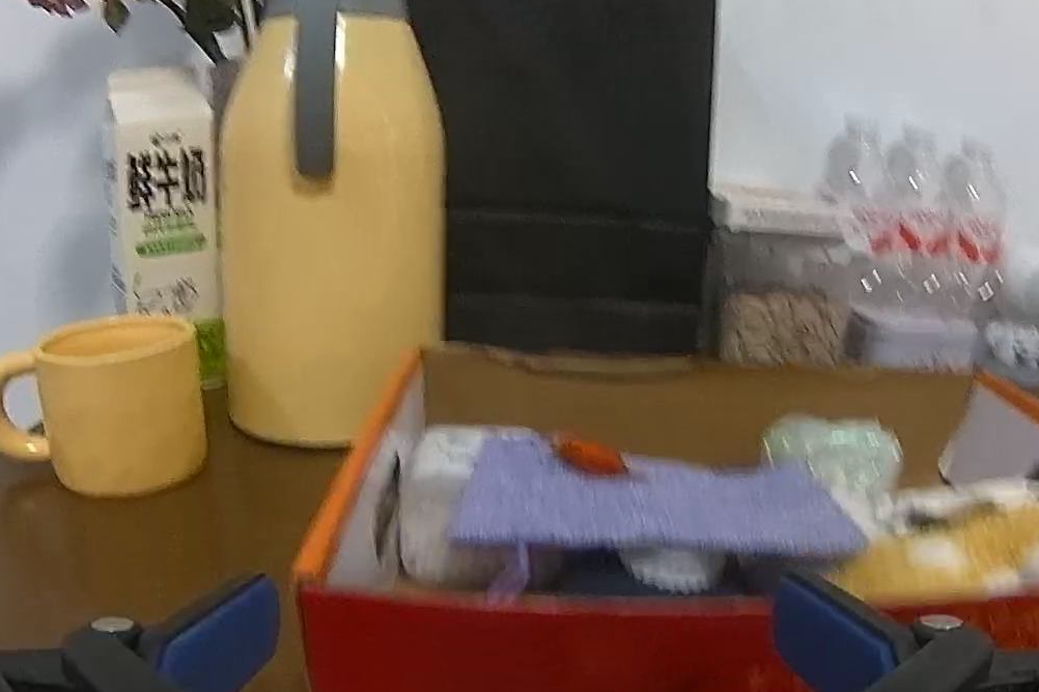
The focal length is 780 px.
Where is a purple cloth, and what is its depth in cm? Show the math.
Pixel: (636, 509)
Edges: (464, 489), (838, 506)
Size in pixels = √((838 − 464)² + (506 − 489)²) = 374 px
True size ≈ 14.0 cm
Depth = focal length × true size ÷ size in pixels = 780 × 14.0 ÷ 374 = 29.2 cm
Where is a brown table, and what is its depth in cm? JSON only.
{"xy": [46, 554], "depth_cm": 30.6}
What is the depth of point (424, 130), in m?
0.43
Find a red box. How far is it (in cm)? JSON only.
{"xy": [532, 689], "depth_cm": 19.0}
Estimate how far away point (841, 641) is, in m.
0.11
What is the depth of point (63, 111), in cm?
61.3
